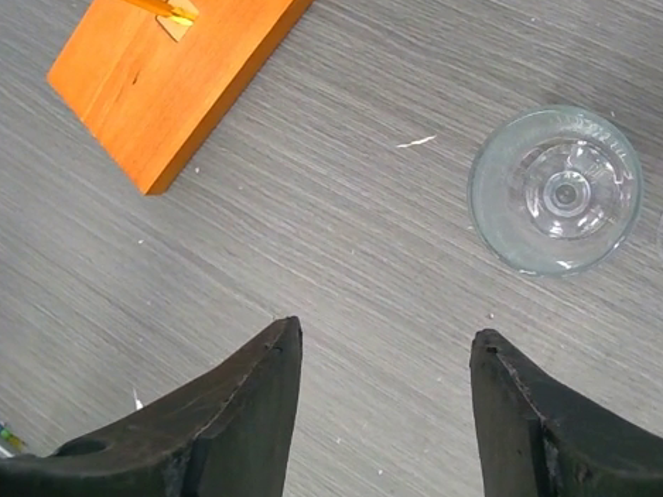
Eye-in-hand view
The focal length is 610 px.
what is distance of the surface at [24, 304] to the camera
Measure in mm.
The camera is 521 millimetres from the surface at [24, 304].

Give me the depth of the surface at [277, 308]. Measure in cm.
Close to 42.1 centimetres.

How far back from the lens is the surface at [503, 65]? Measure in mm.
Looks like 343 millimetres.

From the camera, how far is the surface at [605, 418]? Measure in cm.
It's roughly 8.2 centimetres from the lens.

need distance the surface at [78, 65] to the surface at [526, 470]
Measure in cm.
~45.5 centimetres

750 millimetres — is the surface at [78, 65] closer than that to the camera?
yes

